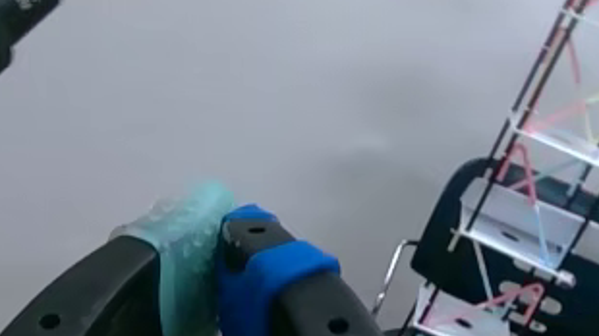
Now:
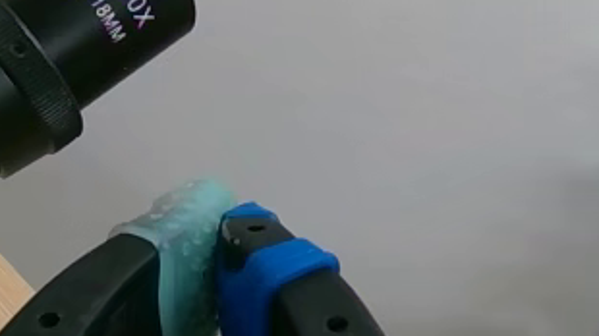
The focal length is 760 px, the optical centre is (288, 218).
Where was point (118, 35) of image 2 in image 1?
[26, 6]
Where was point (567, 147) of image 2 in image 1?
[325, 139]
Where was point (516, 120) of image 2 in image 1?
[279, 123]
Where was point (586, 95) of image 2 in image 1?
[331, 93]
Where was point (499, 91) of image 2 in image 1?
[260, 100]
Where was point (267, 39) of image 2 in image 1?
[48, 82]
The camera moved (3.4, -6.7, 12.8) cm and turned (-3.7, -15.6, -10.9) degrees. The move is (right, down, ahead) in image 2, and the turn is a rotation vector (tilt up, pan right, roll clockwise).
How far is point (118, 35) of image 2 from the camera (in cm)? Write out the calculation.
In image 1: (26, 6)
Lens distortion: small
Corrected for the turn = (26, 6) rotated by (3.7, 15.6, 10.9) degrees = (286, -62)
Disparity in x = 286 - 118 = 168 px
Pixels from centre = 286 - 288 = -2 px
Depth = (focal length * move right - pixels from centre * move ahead) / disparity = (760 * 3.4 - (-2) * 12.8) / 168 = (2584 - (-25.6)) / 168 = 2609.6 / 168 = 15.5 cm
